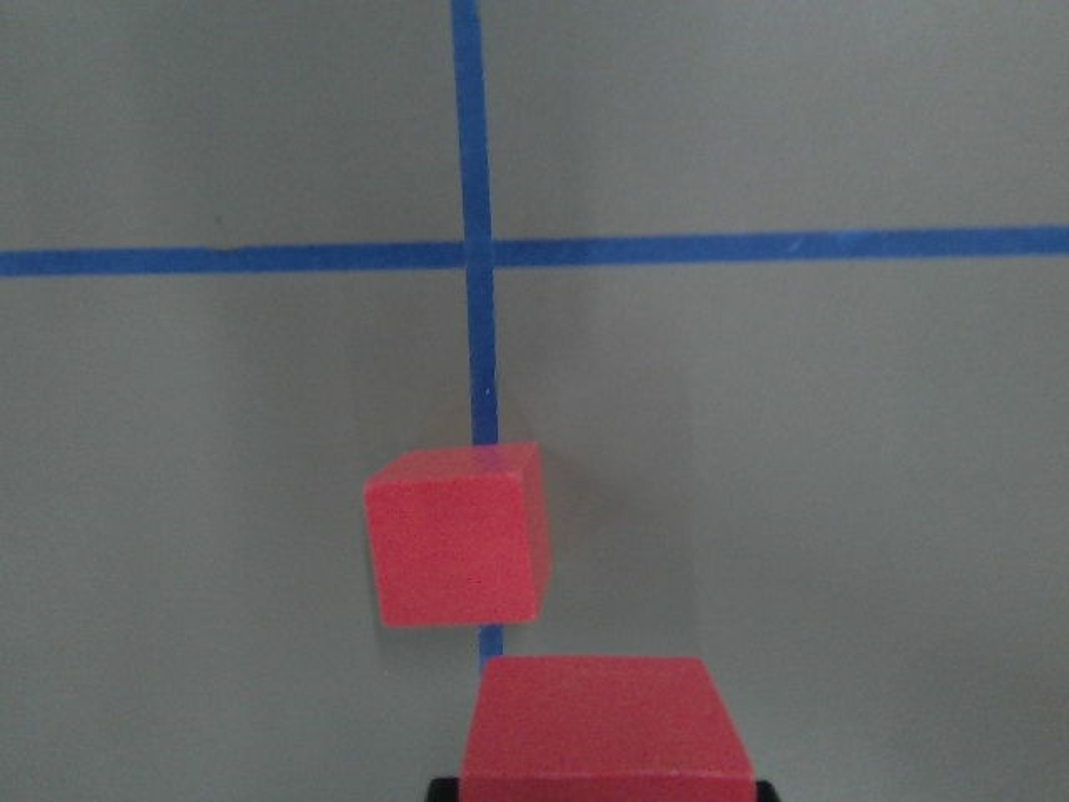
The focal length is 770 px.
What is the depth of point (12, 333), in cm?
30.4
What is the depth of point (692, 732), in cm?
13.8
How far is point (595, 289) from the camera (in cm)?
27.4
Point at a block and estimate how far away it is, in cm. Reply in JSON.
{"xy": [565, 727], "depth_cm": 14.0}
